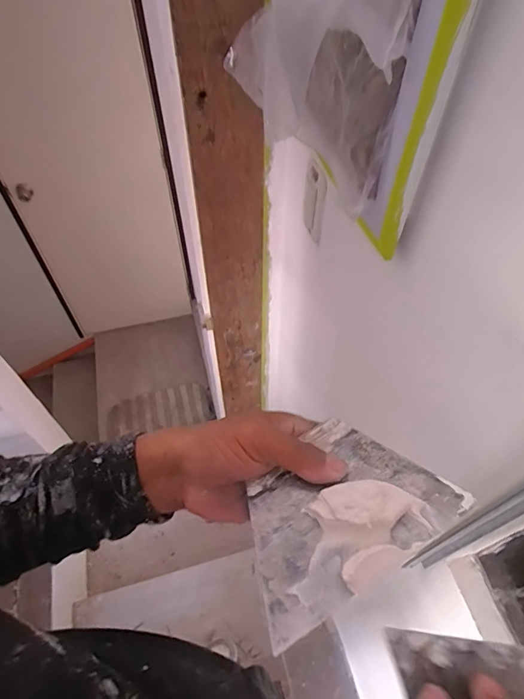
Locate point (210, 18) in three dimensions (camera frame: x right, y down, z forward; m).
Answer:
(-0.070, -0.454, 0.597)

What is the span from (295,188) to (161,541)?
1607 mm

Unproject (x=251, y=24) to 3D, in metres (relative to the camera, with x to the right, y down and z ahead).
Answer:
(-0.013, -0.403, 0.538)

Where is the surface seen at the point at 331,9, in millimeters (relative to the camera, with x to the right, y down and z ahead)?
(49, -241, 308)

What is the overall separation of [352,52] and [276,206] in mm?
485

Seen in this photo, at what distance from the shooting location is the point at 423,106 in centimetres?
31.8

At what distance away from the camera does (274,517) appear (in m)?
0.277

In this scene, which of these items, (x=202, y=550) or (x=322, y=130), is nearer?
(x=322, y=130)

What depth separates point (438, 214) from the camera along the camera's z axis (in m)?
0.389

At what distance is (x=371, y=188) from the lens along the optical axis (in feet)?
1.311

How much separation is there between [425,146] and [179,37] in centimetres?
45.3

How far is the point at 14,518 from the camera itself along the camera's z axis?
0.311 meters

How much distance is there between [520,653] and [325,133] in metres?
0.463

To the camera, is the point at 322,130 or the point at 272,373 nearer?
the point at 322,130

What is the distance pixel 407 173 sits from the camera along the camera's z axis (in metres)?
0.362

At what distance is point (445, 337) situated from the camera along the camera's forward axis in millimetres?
430

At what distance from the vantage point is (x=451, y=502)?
0.879ft

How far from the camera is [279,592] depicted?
0.813 ft

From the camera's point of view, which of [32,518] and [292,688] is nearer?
[32,518]

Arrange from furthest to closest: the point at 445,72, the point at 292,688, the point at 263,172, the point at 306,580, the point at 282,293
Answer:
the point at 292,688
the point at 282,293
the point at 263,172
the point at 445,72
the point at 306,580

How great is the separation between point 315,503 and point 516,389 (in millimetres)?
185

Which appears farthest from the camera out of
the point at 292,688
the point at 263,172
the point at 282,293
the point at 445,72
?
the point at 292,688

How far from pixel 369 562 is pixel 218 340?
0.965m
